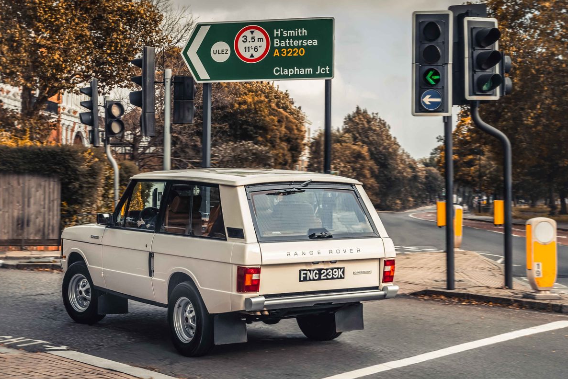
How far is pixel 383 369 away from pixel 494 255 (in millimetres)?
14762

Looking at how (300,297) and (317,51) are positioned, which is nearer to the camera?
(300,297)

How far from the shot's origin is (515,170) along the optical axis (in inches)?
1735

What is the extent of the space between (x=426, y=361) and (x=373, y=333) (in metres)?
1.50

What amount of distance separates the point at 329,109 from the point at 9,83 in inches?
701

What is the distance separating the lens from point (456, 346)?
289 inches

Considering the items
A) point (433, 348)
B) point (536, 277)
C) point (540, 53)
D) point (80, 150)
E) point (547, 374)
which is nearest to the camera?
point (547, 374)

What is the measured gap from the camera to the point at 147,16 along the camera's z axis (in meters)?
27.9

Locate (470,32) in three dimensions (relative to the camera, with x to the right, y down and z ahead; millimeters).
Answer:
(2852, -2408, 10987)

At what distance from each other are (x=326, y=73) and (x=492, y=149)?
3266 centimetres

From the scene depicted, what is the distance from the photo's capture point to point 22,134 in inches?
1053

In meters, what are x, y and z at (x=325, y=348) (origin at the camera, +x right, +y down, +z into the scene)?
(0.42, 1.60, 7.24)

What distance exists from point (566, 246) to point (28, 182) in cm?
1718

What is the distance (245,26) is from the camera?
38.4ft

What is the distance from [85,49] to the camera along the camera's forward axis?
27.1 meters

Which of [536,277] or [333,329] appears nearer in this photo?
[333,329]

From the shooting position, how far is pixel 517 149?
39.1m

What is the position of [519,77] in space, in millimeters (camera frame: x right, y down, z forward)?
(12438, -5885, 37796)

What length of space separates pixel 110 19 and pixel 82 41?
140 cm

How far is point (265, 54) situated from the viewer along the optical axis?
11.7m

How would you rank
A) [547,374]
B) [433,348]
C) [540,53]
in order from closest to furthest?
[547,374] → [433,348] → [540,53]

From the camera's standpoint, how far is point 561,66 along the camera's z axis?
36.6 metres

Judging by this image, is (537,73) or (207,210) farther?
(537,73)
